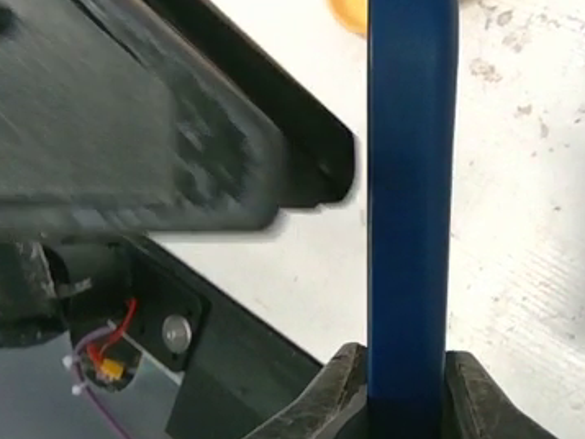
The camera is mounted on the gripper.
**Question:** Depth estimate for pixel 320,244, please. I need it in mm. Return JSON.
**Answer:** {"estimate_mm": 500}

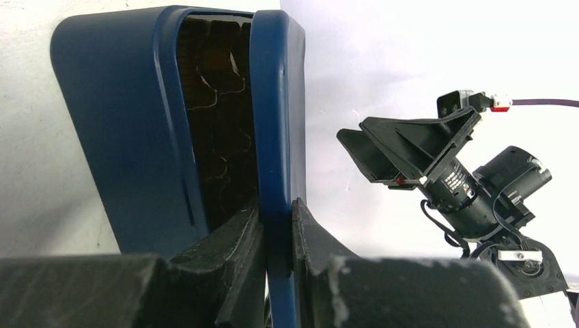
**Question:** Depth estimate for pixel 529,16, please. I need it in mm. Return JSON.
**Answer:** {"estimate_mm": 412}

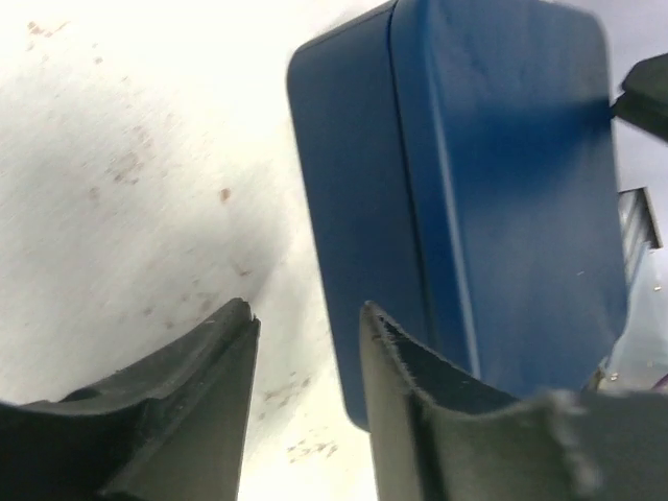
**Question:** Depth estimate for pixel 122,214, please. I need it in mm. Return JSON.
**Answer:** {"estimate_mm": 142}

